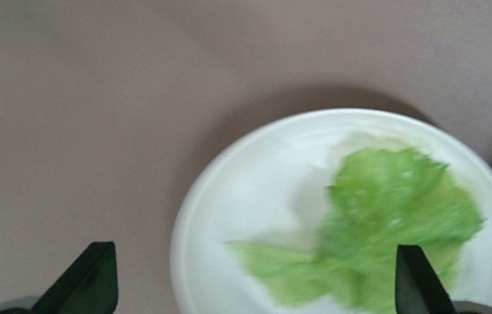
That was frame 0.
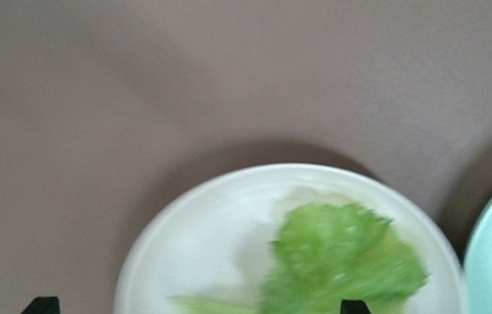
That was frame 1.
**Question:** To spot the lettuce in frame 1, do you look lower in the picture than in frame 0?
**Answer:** yes

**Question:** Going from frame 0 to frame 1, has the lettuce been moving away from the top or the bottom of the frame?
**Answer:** the top

